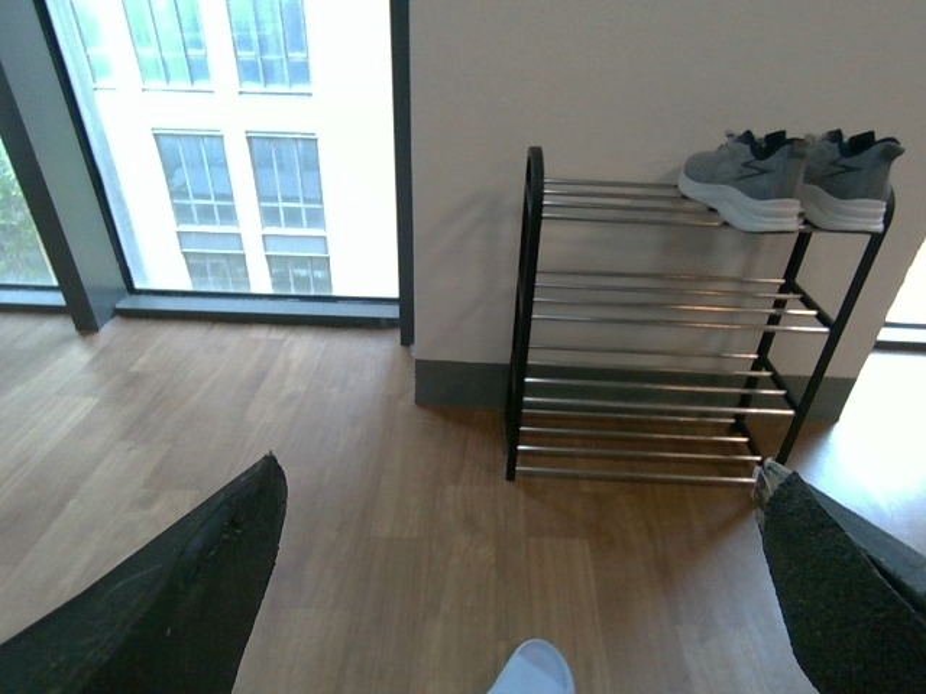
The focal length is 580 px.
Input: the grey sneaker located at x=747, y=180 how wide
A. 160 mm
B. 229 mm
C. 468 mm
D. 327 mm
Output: A.
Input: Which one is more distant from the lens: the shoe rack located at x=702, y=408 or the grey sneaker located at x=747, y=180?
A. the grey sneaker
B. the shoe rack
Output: B.
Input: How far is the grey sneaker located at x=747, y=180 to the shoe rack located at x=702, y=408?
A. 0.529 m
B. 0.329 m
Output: A.
